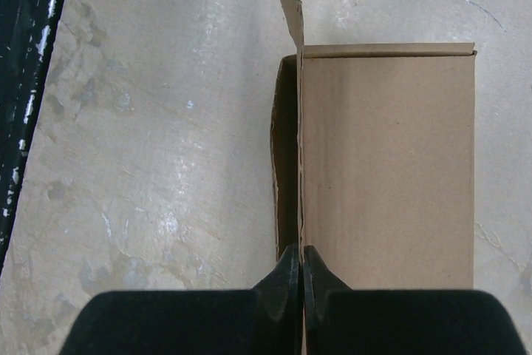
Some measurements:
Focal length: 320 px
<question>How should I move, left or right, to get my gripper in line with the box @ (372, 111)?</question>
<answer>right</answer>
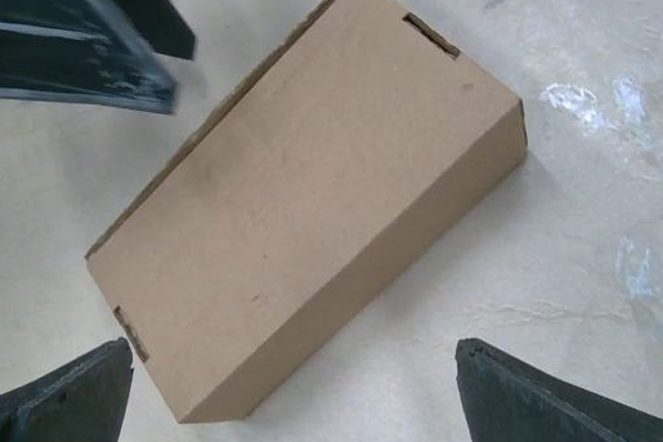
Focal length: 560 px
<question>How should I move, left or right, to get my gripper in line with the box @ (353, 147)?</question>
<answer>right</answer>
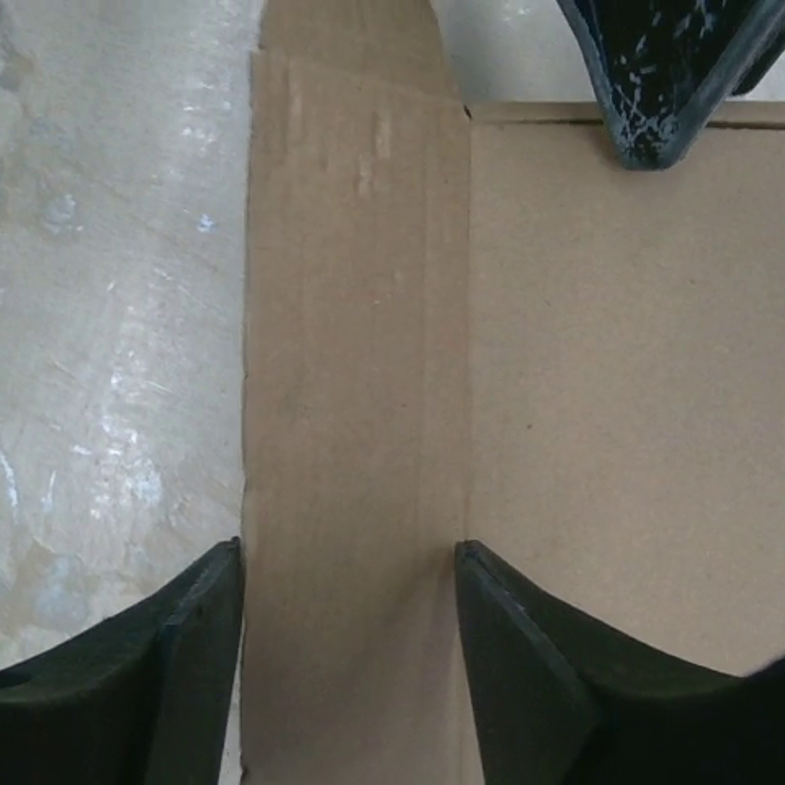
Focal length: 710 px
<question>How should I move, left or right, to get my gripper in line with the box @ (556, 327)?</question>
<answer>right</answer>
